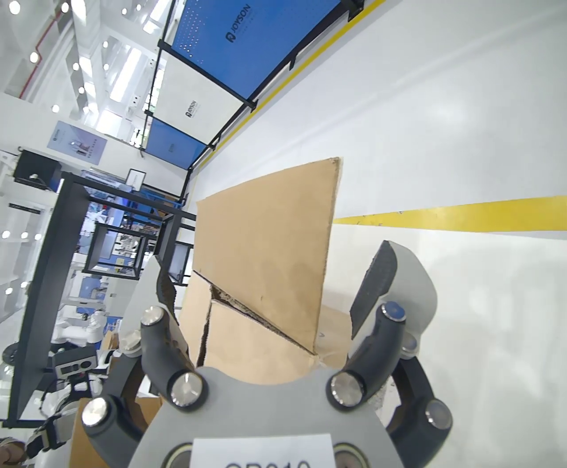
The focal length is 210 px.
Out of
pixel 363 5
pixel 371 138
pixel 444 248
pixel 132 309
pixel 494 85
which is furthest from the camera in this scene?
pixel 363 5

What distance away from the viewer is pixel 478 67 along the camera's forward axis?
77.6 cm

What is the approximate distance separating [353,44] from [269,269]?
1.943 metres

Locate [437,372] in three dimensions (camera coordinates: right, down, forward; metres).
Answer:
(0.148, 0.134, 0.192)

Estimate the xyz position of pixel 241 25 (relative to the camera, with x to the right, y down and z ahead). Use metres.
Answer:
(-0.347, -1.866, 1.820)

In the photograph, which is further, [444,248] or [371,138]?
[371,138]

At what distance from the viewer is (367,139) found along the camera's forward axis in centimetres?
114.9

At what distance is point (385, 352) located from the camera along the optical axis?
2.48 inches

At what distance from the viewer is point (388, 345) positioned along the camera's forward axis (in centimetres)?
6.4

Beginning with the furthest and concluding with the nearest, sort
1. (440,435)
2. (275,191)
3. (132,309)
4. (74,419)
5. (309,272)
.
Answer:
(74,419)
(275,191)
(309,272)
(132,309)
(440,435)

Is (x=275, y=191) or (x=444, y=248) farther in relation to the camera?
(x=444, y=248)

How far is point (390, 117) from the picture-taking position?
106.3 cm

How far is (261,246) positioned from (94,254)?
1650 millimetres

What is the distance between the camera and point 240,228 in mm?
212

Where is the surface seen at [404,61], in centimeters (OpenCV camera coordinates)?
(66.6, -90.2, 107.0)

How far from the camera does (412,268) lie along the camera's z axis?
0.080 metres

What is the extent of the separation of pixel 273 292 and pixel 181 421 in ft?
0.351

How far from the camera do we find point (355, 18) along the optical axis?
149.8 cm

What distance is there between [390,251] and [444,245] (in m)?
0.179

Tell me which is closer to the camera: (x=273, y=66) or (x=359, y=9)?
(x=359, y=9)

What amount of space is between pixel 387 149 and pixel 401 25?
2.717 feet

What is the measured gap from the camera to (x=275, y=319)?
15.3cm

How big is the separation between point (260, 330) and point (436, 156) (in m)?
1.021
